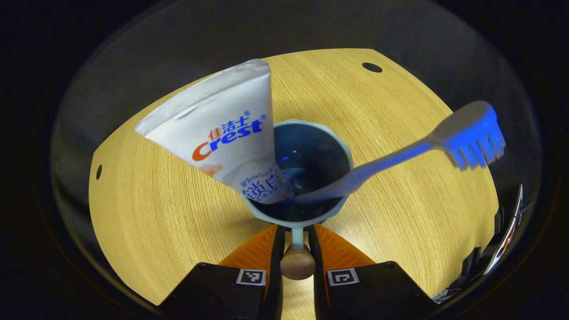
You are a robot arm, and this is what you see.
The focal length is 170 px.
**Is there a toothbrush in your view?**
Yes, there is a toothbrush leaning out of the cup.

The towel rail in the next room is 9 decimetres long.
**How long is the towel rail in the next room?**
The towel rail in the next room is 9 decimetres long.

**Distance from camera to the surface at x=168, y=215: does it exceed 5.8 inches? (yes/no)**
yes

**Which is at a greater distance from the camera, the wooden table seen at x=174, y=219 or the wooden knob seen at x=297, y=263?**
the wooden table

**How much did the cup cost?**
I can't tell the cup's price from this photo.

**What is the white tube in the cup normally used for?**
Holding toothpaste for brushing teeth.

